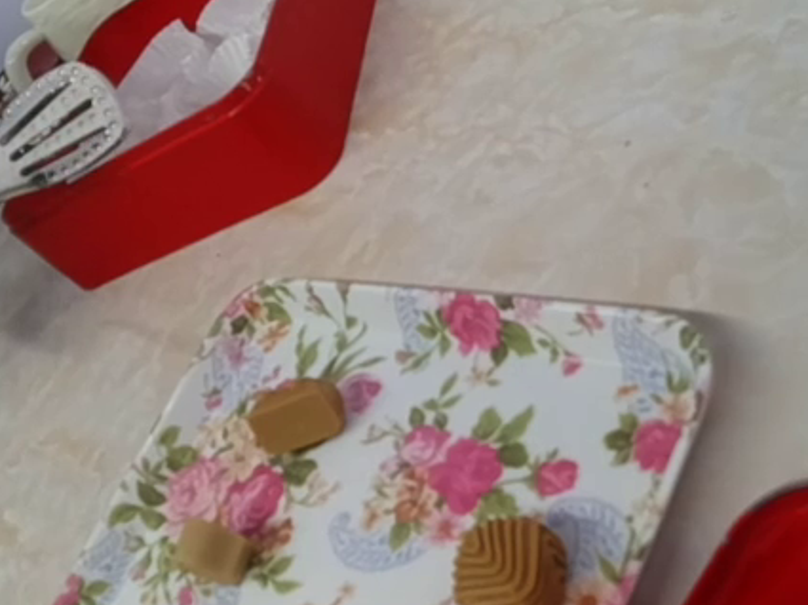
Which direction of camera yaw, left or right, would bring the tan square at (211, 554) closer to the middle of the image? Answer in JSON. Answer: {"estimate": "left"}
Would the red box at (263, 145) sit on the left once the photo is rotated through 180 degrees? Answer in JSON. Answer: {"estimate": "no"}
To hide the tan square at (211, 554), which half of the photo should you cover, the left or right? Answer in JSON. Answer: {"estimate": "left"}
